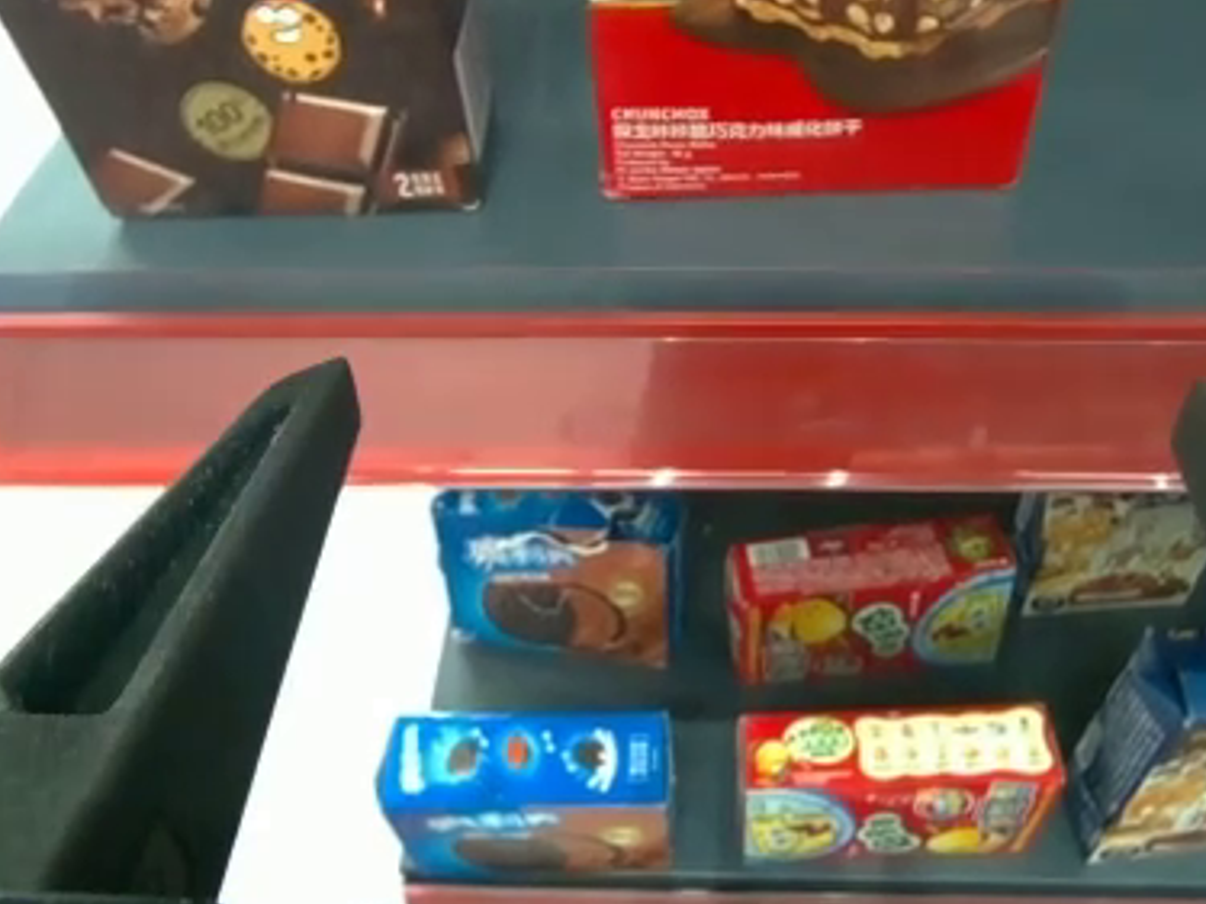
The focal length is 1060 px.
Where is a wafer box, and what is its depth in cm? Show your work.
Location: (821, 4)
Opposite edges: (593, 36), (1050, 36)
Span in the image = 1050 − 593 = 457 px
True span ≈ 10.8 cm
Distance from the camera = focal length × true span ÷ span in the image = 1060 × 10.8 ÷ 457 = 25.1 cm
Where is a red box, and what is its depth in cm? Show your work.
Location: (869, 780)
Opposite edges: (744, 790), (1062, 777)
Span in the image = √((1062 − 744)² + (790 − 777)²) = 318 px
True span ≈ 15.4 cm
Distance from the camera = focal length × true span ÷ span in the image = 1060 × 15.4 ÷ 318 = 51.3 cm
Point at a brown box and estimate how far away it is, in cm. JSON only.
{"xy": [236, 14], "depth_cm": 25.4}
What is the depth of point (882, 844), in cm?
54.6
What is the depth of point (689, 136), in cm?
26.8
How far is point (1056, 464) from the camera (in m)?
0.26
